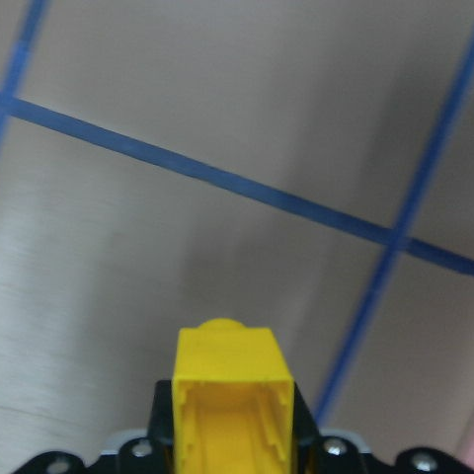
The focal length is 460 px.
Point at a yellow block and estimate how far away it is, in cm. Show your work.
Location: (233, 380)
Opposite edges: (173, 396), (292, 396)
Size in the image = 292 − 173 = 119 px
True size ≈ 3.1 cm
Depth = focal length × true size ÷ size in the image = 460 × 3.1 ÷ 119 = 12.0 cm
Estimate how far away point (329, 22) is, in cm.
25.5
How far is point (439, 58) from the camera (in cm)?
26.0
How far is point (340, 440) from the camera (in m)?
0.112
